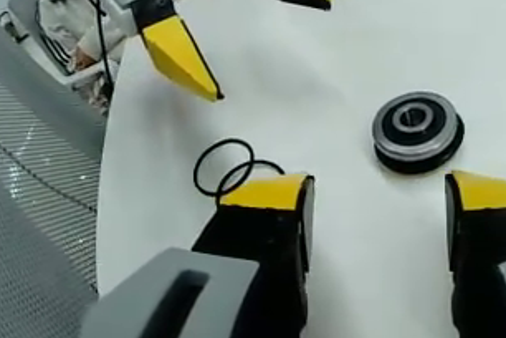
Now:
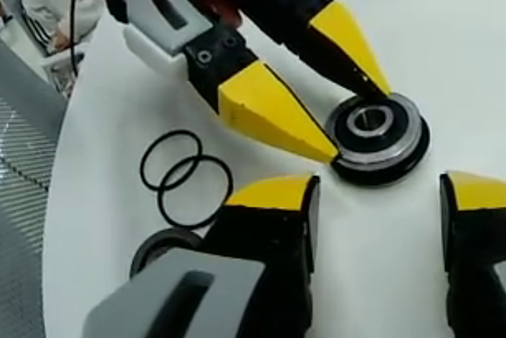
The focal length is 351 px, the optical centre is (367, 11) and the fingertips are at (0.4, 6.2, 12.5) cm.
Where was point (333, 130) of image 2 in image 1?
[380, 126]
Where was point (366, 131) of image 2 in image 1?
[409, 127]
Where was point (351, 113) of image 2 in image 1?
[396, 111]
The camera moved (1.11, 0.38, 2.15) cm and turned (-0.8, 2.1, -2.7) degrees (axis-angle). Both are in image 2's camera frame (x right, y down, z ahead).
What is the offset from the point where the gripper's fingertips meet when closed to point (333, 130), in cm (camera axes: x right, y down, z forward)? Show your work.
In image 1: (380, 126)
Lens distortion: small
Corrected for the turn = (380, 126) rotated by (0.8, -2.1, 2.7) degrees = (362, 121)
Shift in x = 362 - 333 = 29 px
Pixels from centre = 362 - 367 = -5 px
Depth = (focal length × move right - pixels from centre × move ahead) / shift = (351 × 1.11 - (-5) × 2.15) / 29 = (389.61 - (-10.75)) / 29 = 400.36 / 29 = 13.8 cm
Right of the camera ≈ -1.4 cm
Down from the camera ≈ 4.9 cm
From the fingertips = (right, down, depth) - fingertips = (-1.4, 4.9, 13.8) - (0.4, 6.2, 12.5) = (-1.8, -1.3, 1.3) cm
Between the fingers? maybe
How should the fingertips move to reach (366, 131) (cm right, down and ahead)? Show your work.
In image 1: (409, 127)
Lens distortion: small
Corrected for the turn = (409, 127) rotated by (0.8, -2.1, 2.7) degrees = (391, 123)
Shift in x = 391 - 366 = 25 px
Pixels from centre = 391 - 367 = 24 px
Depth = (focal length × move right - pixels from centre × move ahead) / shift = (351 × 1.11 - 24 × 2.15) / 25 = (389.61 - 51.6) / 25 = 338.01 / 25 = 13.5 cm
Right of the camera ≈ -0.1 cm
Down from the camera ≈ 4.8 cm
From the fingertips = (right, down, depth) - fingertips = (-0.1, 4.8, 13.5) - (0.4, 6.2, 12.5) = (-0.5, -1.4, 1.0) cm
Between the fingers? maybe
